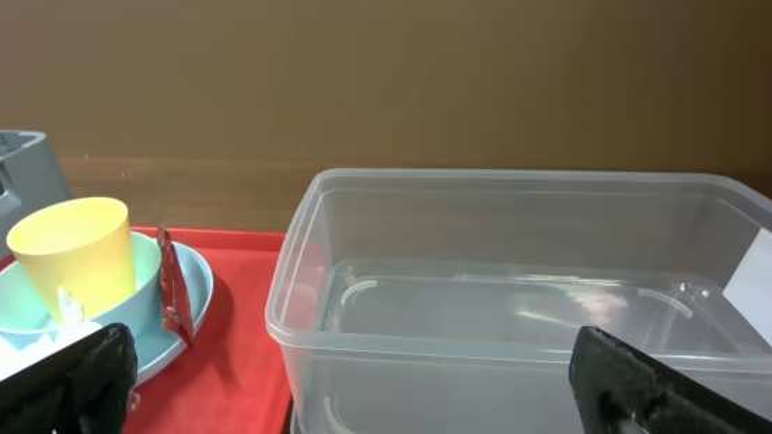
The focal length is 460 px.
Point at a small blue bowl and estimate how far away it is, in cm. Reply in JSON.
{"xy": [14, 301], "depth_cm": 32.0}
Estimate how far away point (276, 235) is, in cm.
43.3
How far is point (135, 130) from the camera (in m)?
0.633
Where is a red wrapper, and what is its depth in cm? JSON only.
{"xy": [174, 286], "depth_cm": 31.2}
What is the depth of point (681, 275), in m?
0.361
